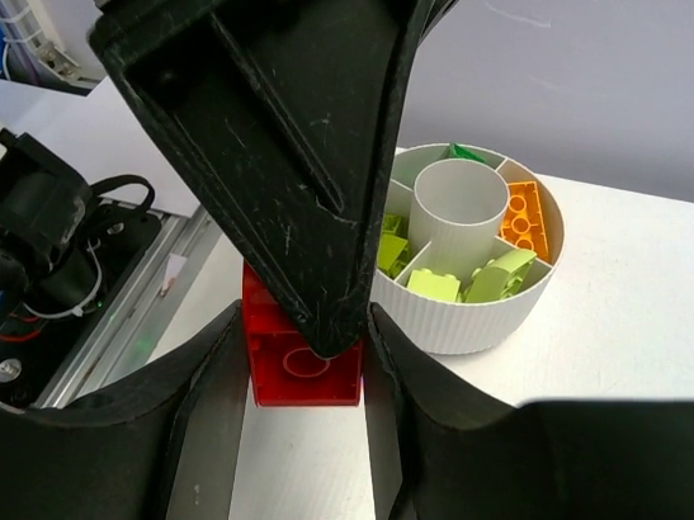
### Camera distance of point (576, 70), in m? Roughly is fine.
That's 0.46 m.

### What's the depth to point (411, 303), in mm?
The camera is 323 mm from point (411, 303).

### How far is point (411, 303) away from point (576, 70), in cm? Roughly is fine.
I get 29 cm.

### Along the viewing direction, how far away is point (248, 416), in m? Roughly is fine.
It's about 0.36 m away.

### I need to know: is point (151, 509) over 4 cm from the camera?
yes

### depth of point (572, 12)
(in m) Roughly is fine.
Approximately 0.42 m.

